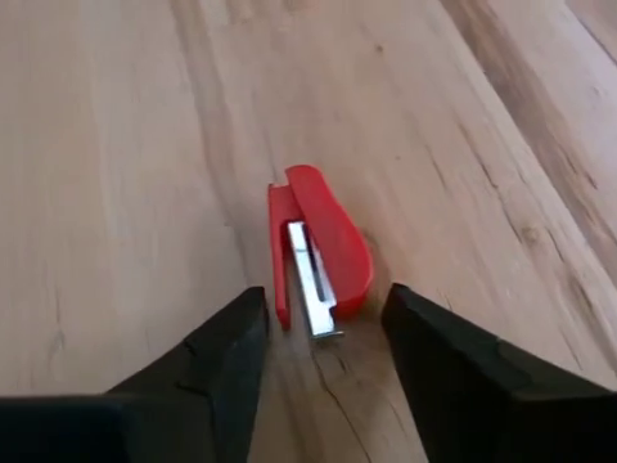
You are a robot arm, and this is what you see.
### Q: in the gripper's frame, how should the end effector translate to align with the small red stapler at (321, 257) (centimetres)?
Left: 0.4 centimeters; up: 1.8 centimeters.

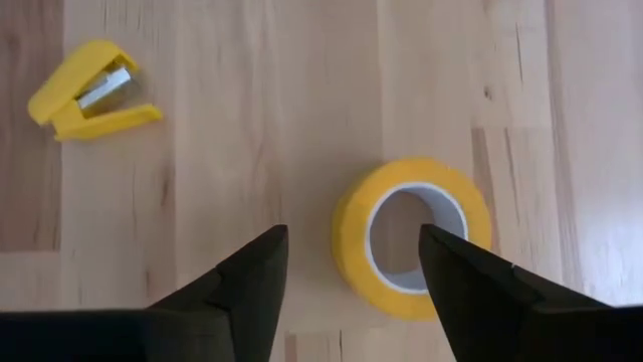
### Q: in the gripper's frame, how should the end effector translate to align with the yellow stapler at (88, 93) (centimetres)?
Left: 10.0 centimeters; up: 4.4 centimeters.

